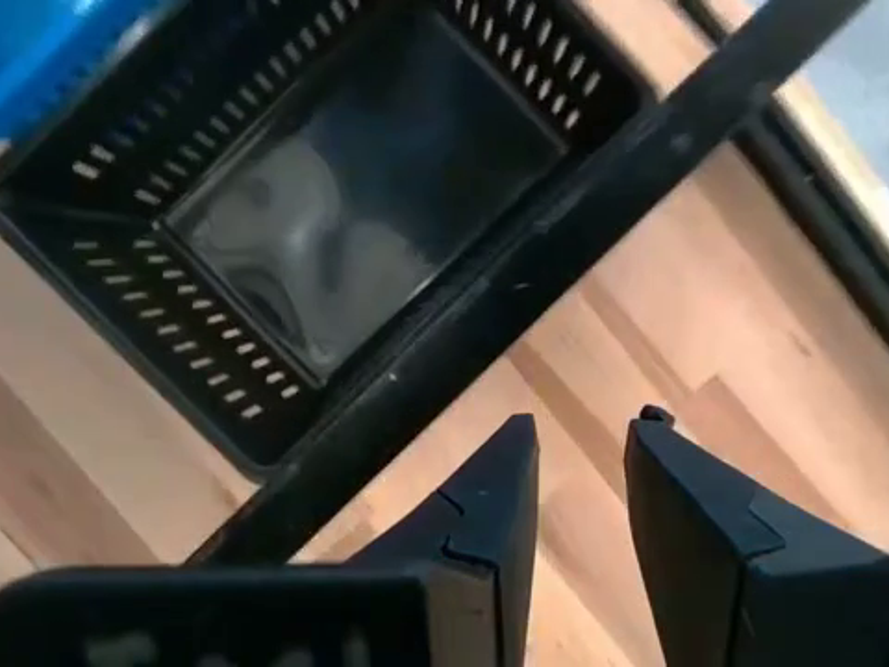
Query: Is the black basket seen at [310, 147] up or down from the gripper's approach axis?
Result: up
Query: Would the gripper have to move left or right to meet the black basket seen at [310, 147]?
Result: left
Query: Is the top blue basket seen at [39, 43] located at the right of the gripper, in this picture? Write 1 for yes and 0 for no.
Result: 0
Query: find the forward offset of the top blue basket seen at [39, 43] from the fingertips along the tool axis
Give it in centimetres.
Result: 8.2
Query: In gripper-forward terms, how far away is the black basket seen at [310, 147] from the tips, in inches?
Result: 6.9
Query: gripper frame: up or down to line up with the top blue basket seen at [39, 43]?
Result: up
